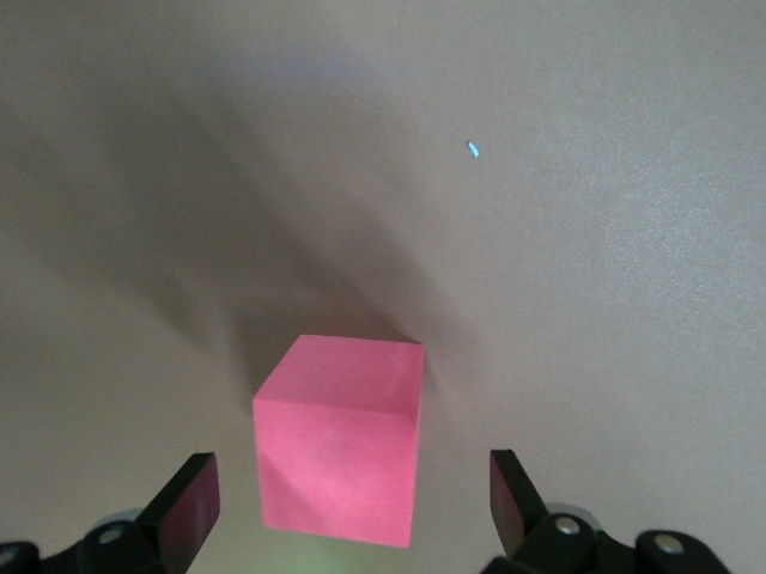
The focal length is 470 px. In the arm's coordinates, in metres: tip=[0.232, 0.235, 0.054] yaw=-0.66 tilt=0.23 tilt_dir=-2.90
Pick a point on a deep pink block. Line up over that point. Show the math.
Deep pink block: pixel (336, 409)
Spot straight below the gripper: (355, 457)
Error right in the image ≈ -0.005 m
Error up in the image ≈ 0.023 m
Image right, in the arm's axes = (cos(yaw), sin(yaw)) = (cos(-0.66), sin(-0.66)) = (0.790, -0.613)
Image up, in the arm's axes = (-sin(yaw), cos(yaw)) = (0.613, 0.790)
Move = error right · image right + error up · image up = -0.005 · (0.790, -0.613) + 0.023 · (0.613, 0.790) = (0.010, 0.021) m
New position = tip + move = (0.232, 0.235) + (0.010, 0.021) = (0.242, 0.256) m
Length of the move = √(0.010² + 0.021²) = 0.023 m
Lined up before moving (within 0.02 m)? 0.023 ≥ 0.02, so no
